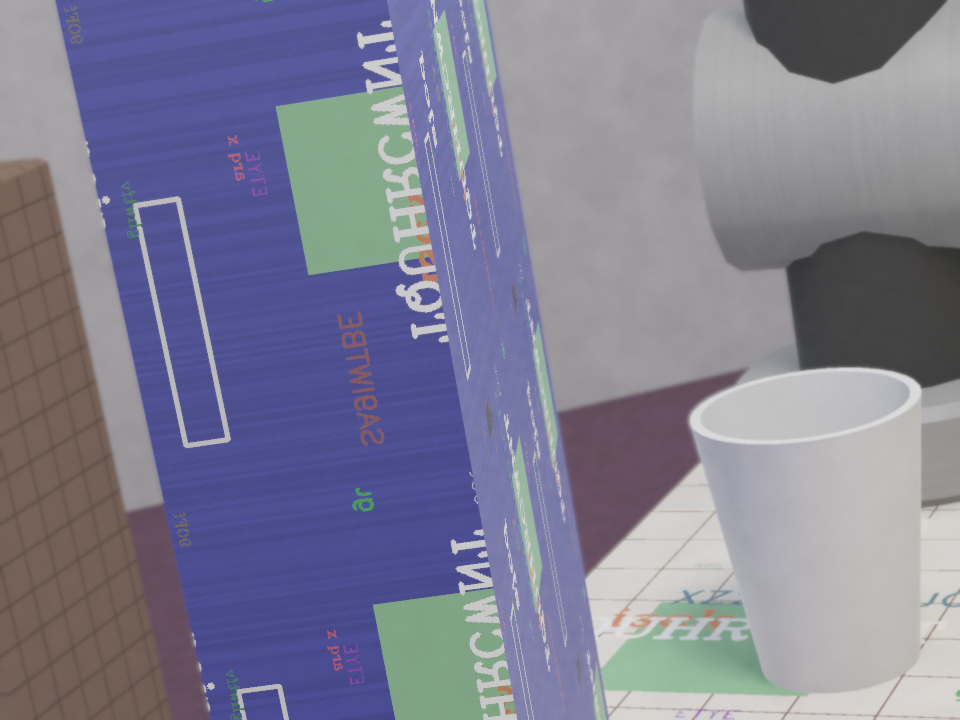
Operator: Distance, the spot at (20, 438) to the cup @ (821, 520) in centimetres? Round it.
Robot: 90 cm
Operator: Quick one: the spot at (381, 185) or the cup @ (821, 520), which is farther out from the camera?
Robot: the cup @ (821, 520)
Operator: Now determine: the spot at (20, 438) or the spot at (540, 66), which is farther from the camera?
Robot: the spot at (540, 66)
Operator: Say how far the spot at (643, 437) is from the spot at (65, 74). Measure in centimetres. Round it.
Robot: 88 cm
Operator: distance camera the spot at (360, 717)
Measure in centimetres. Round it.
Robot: 46 cm
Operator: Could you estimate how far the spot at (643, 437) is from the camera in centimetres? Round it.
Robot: 327 cm
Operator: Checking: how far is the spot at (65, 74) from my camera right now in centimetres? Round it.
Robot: 319 cm
